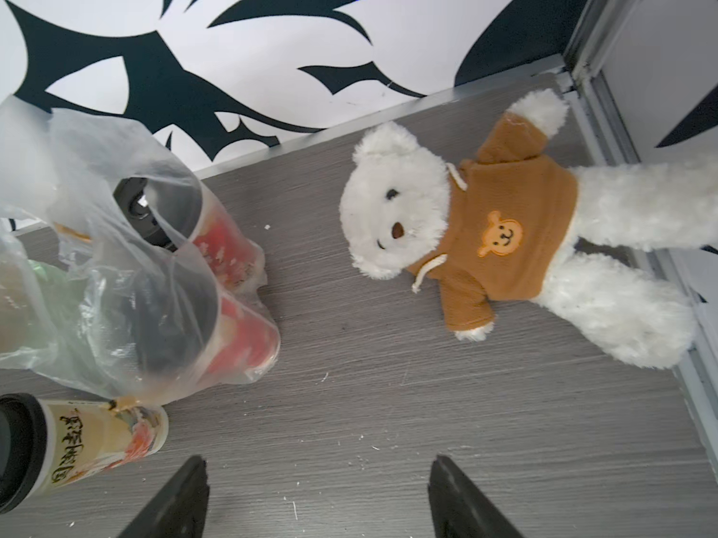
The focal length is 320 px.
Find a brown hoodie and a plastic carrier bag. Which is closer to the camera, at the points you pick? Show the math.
Brown hoodie: pixel (510, 217), depth ≈ 28.5 cm
Plastic carrier bag: pixel (148, 322), depth ≈ 18.9 cm
Comparison: 18.9 < 28.5
Closer to the camera: plastic carrier bag
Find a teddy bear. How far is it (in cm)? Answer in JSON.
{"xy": [481, 225], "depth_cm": 29.2}
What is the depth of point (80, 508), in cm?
42.6
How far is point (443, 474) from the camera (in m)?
0.085
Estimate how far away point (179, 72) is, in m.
0.398
